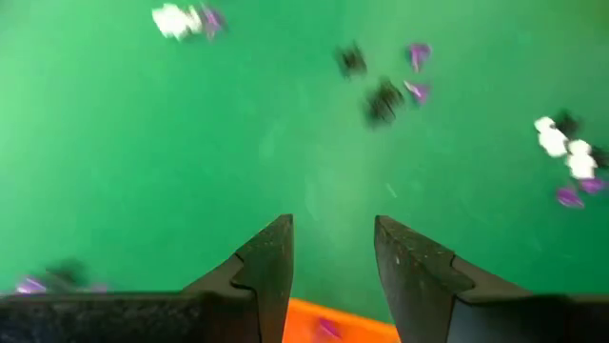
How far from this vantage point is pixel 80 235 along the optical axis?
9.34 inches

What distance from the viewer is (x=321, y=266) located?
25.6 centimetres

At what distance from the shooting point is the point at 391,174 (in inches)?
10.81

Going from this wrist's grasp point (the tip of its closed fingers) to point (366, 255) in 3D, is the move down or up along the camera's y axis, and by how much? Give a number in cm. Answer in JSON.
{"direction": "down", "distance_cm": 5.0}

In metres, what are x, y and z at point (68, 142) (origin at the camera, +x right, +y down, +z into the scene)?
(-0.194, -0.026, 0.247)

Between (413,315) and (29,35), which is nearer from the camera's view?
(413,315)

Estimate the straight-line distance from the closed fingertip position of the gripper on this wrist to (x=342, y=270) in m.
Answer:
0.16

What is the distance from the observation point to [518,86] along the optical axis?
0.997 feet

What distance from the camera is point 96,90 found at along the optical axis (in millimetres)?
255

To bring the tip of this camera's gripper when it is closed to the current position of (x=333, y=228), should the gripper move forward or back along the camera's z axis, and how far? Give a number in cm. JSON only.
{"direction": "forward", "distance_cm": 15.2}

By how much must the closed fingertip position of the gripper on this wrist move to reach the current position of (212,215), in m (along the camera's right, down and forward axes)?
(-0.087, 0.015, 0.142)

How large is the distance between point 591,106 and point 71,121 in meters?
0.49

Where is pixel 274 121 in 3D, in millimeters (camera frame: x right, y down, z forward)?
(-29, -46, 270)

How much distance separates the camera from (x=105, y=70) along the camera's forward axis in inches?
10.19

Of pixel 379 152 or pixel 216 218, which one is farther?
pixel 379 152

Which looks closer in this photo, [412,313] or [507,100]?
[412,313]

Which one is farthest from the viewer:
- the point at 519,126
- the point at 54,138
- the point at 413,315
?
the point at 519,126

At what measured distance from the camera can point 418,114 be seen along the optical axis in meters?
0.29

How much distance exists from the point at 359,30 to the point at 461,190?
0.580ft

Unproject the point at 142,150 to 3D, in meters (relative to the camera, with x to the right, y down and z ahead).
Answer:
(-0.136, -0.020, 0.253)

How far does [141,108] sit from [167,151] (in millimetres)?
44

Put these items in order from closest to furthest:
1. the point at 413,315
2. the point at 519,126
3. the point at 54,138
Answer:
1. the point at 413,315
2. the point at 54,138
3. the point at 519,126

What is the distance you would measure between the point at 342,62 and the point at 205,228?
191mm

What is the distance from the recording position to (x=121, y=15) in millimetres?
268

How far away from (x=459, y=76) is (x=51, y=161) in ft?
1.20

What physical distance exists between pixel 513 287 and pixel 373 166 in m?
0.21

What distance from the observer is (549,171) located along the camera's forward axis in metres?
0.29
